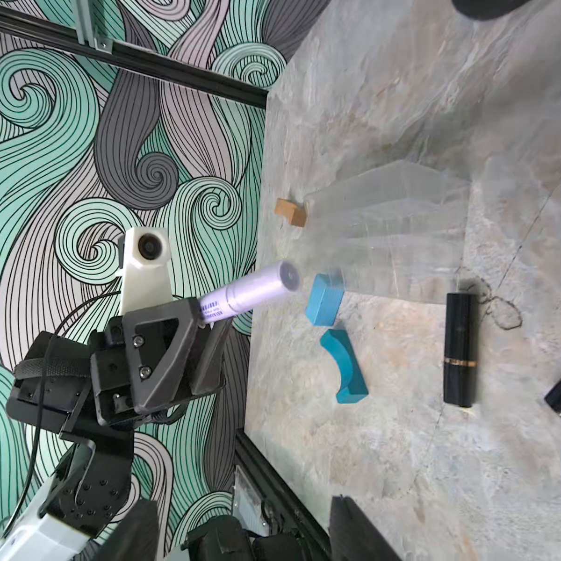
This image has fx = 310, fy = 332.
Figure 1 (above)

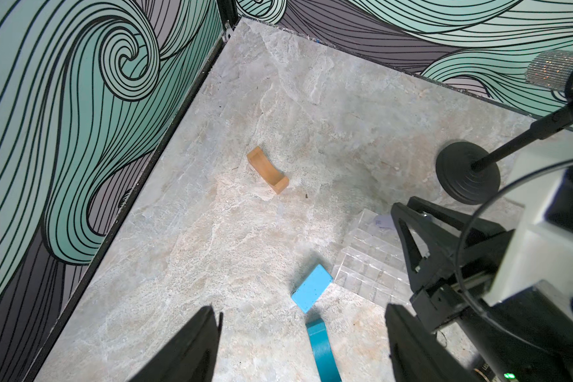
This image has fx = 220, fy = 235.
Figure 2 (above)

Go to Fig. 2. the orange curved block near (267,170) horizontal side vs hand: left
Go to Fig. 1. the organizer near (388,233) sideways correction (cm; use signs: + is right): +14.8
